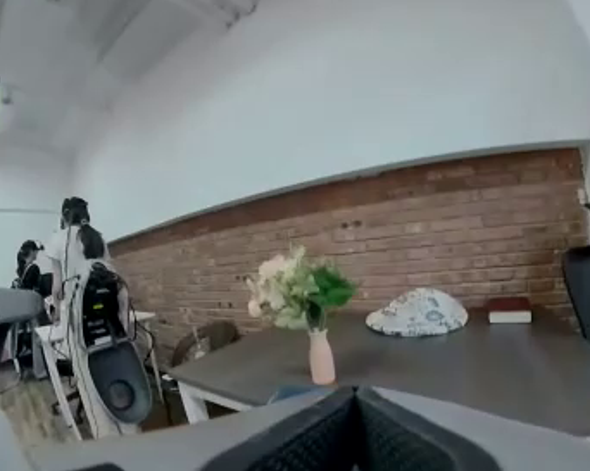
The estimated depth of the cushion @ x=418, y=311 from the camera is 3 ft.
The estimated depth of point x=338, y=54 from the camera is 4 ft.
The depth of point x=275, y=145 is 5 ft.
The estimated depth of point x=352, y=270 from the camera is 4 ft.
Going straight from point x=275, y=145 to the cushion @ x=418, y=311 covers 4 ft.
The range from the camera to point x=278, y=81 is 5 ft.
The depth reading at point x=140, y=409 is 4 ft.
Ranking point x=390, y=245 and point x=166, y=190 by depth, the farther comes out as point x=166, y=190.
